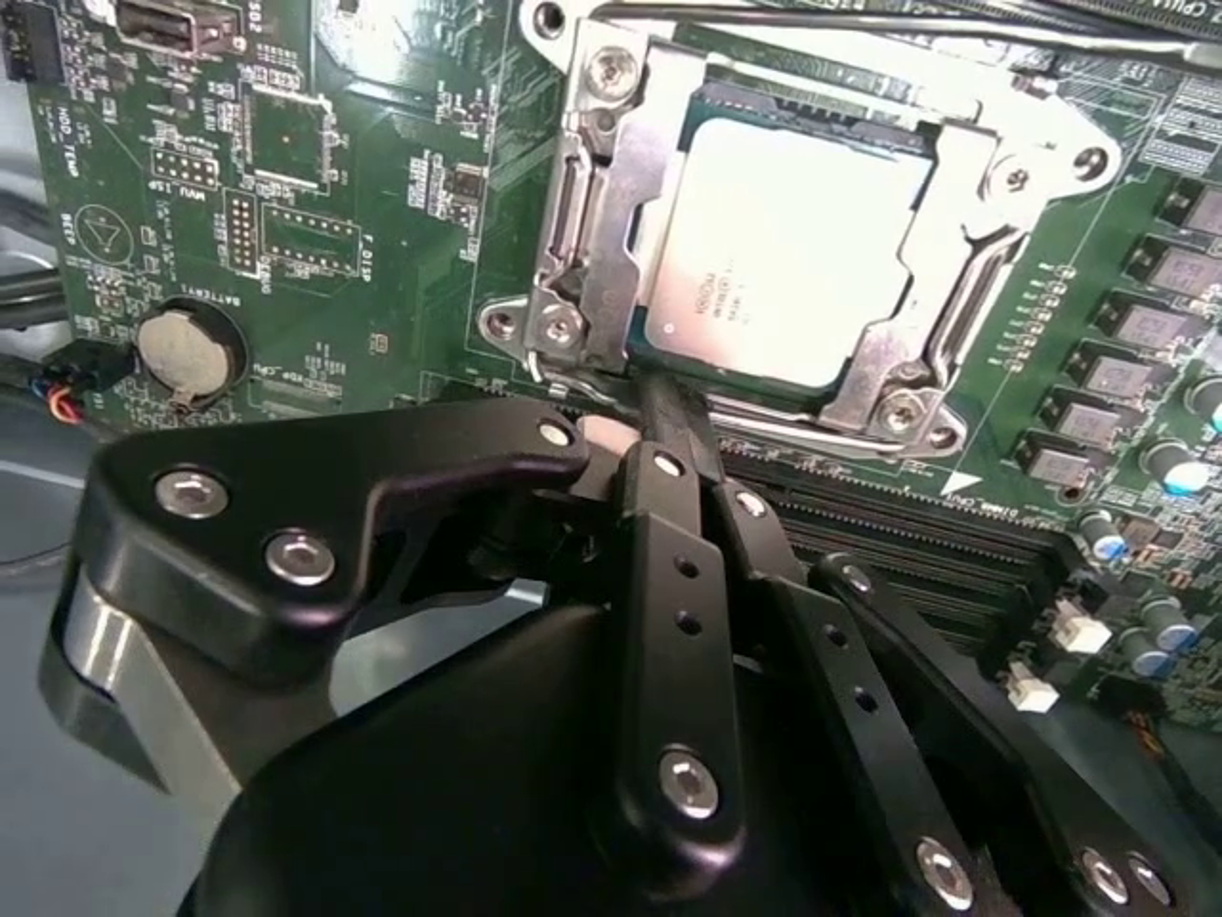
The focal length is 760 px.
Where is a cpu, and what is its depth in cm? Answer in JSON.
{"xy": [783, 237], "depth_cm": 13.4}
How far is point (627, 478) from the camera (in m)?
0.11
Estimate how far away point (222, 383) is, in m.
0.17
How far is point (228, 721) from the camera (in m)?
0.06
